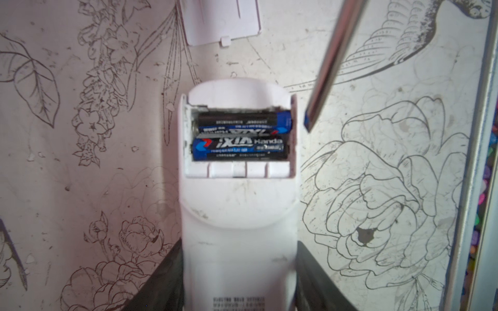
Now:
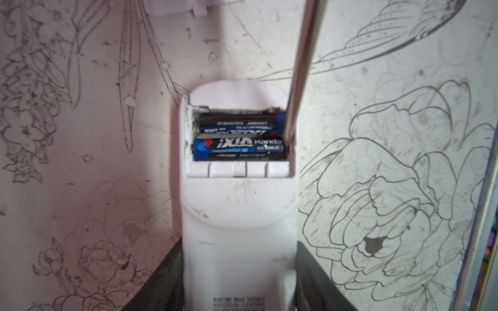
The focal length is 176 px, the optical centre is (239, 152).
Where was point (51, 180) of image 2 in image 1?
[106, 165]
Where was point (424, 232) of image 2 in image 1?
[411, 226]
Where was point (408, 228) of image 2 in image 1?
[396, 221]
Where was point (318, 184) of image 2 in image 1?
[316, 178]
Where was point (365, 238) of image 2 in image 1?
[357, 228]
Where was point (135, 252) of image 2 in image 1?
[164, 227]
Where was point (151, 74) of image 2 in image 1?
[187, 87]
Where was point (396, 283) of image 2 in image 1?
[387, 273]
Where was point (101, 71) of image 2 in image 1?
[151, 84]
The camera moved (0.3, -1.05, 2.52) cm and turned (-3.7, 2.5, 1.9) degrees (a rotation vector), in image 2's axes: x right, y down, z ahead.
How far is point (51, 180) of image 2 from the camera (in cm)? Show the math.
Same point in image 1: (106, 165)
Lens distortion: small
Without the rotation = (106, 165) rotated by (3.7, -2.5, -1.9) degrees = (94, 159)
Disparity in x = 94 − 51 = 43 px
Pixels from centre = 94 − 239 = -145 px
Depth = (focal length × move right − pixels from centre × move ahead) ÷ disparity = (176 × 0.3 − (-145) × 2.52) ÷ 43 = (52.8 − (-365.4)) ÷ 43 = 418.2 ÷ 43 = 9.7 cm
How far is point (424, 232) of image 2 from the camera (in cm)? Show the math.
Same point in image 1: (411, 226)
Lens distortion: small
Without the rotation = (411, 226) rotated by (3.7, -2.5, -1.9) degrees = (395, 205)
Disparity in x = 395 − 424 = -29 px
Pixels from centre = 395 − 239 = 156 px
Depth = (focal length × move right − pixels from centre × move ahead) ÷ disparity = (176 × 0.3 − 156 × 2.52) ÷ (-29) = (52.8 − 393.12) ÷ (-29) = -340.32 ÷ (-29) = 11.7 cm
